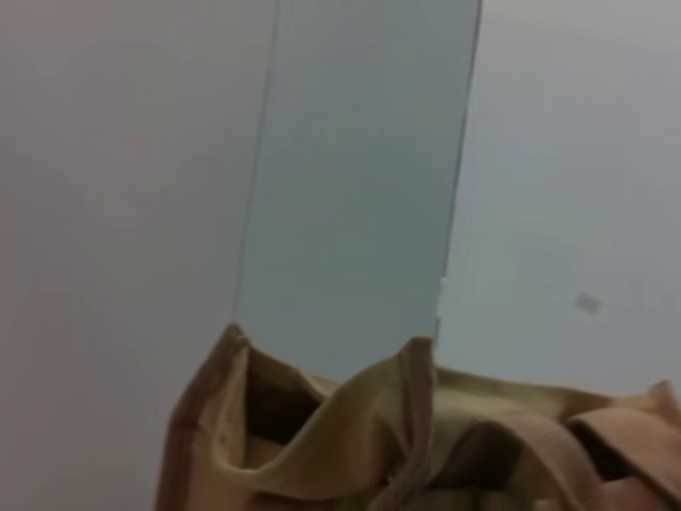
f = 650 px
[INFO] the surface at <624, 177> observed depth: 0.899 m
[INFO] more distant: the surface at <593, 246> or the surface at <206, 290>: the surface at <593, 246>
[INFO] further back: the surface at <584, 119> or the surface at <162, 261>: the surface at <584, 119>
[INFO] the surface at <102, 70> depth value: 0.462 m
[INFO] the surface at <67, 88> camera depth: 0.442 m
